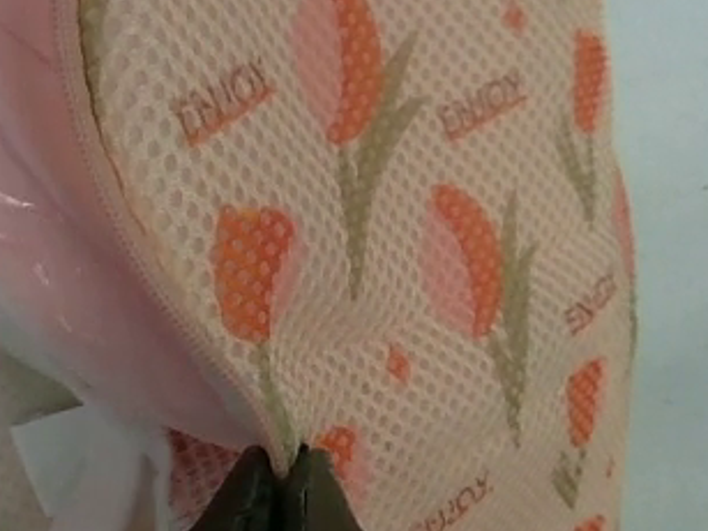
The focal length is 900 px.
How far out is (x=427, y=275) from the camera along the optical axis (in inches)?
6.73

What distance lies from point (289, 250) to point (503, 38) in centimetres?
6.7

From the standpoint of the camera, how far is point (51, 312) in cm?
15.1

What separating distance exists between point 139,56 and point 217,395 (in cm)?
5.6

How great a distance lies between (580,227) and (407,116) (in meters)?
0.055

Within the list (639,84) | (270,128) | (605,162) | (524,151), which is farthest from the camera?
(639,84)

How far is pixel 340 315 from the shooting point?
158mm

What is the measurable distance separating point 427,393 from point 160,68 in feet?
0.255

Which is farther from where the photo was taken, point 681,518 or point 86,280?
point 681,518

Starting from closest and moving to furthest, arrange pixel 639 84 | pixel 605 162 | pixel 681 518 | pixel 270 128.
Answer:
pixel 270 128
pixel 605 162
pixel 639 84
pixel 681 518

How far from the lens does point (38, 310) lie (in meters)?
0.151

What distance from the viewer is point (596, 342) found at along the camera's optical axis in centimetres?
20.7

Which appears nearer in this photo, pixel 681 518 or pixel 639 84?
pixel 639 84

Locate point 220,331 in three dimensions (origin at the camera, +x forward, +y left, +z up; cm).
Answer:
(14.1, 2.1, -1.0)

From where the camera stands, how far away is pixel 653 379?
31.5 centimetres

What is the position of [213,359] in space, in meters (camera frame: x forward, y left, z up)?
(0.141, 0.022, -0.015)

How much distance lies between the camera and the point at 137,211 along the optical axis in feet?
0.437

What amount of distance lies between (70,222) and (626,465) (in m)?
0.236

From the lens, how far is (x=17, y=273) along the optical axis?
15.0 cm

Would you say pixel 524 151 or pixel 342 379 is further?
pixel 524 151

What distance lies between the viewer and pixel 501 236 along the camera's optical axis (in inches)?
7.23

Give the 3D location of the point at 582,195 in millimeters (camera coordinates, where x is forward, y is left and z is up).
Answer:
(200, -51, 15)
